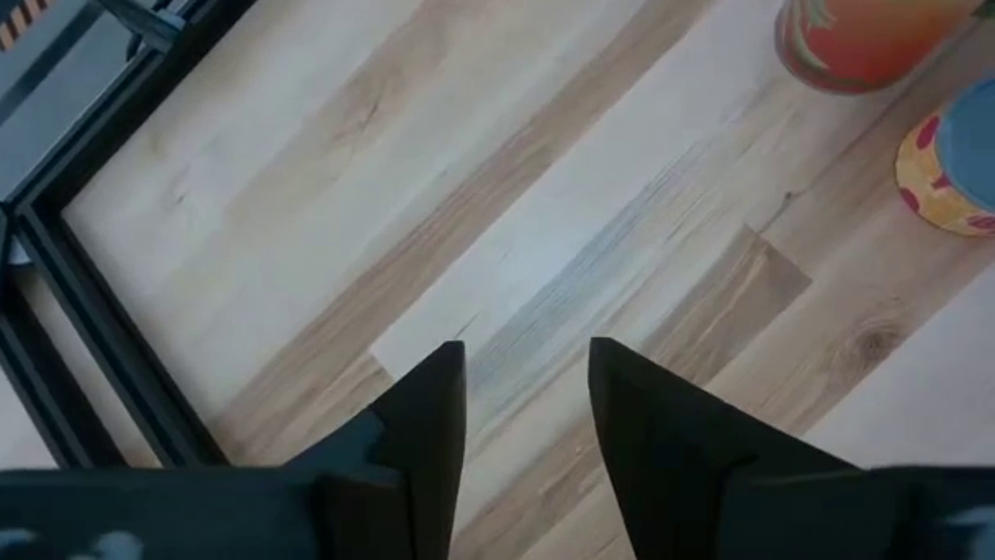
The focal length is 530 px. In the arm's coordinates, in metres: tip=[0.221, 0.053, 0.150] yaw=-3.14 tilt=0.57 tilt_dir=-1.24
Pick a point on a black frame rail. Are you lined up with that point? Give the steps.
Black frame rail: pixel (22, 223)
Where the gripper would land: (564, 367)
Gap right in the image ≈ -0.347 m
Gap up in the image ≈ 0.094 m
Image right, in the arm's axes = (cos(yaw), sin(yaw)) = (cos(-3.14), sin(-3.14)) = (-1.000, -0.002)
Image up, in the arm's axes = (-sin(yaw), cos(yaw)) = (0.002, -1.000)
Move = gap right × image right + gap up × image up = -0.347 × (-1.000, -0.002) + 0.094 × (0.002, -1.000) = (0.347, -0.093) m
Target = tip + move = (0.221, 0.053) + (0.347, -0.093) = (0.568, -0.040) m
Distance to move = √(0.347² + (-0.093)²) = 0.359 m
Lined up (within 0.02 m)? 0.359 ≥ 0.02, so no
